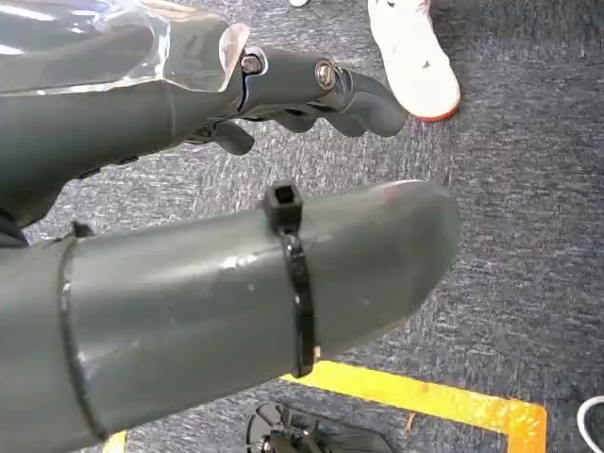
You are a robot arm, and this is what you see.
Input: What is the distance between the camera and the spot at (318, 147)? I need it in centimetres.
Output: 73.7 cm
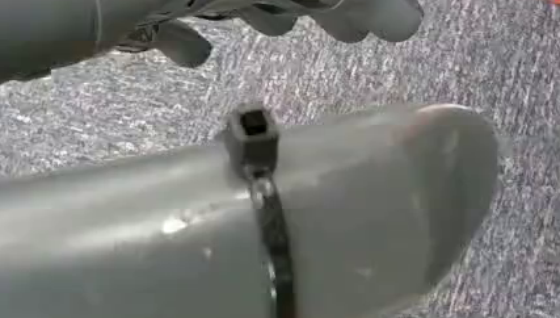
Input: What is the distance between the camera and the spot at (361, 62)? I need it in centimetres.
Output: 70.8 cm
